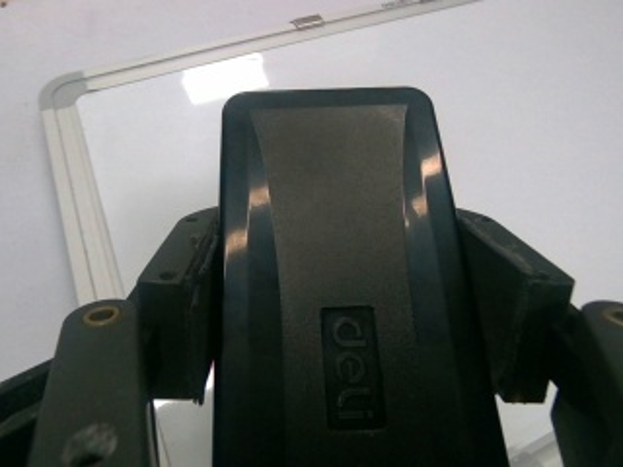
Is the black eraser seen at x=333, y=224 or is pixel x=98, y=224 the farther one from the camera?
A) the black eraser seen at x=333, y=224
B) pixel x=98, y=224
B) pixel x=98, y=224
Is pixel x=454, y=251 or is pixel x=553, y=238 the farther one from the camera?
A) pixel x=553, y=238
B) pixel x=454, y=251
A) pixel x=553, y=238
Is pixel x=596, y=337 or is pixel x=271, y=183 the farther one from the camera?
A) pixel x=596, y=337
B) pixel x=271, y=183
B) pixel x=271, y=183
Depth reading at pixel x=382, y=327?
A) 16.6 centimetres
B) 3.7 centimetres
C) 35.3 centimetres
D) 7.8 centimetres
D) 7.8 centimetres
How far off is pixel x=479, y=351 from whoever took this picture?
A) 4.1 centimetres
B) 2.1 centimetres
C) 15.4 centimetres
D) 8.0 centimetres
D) 8.0 centimetres
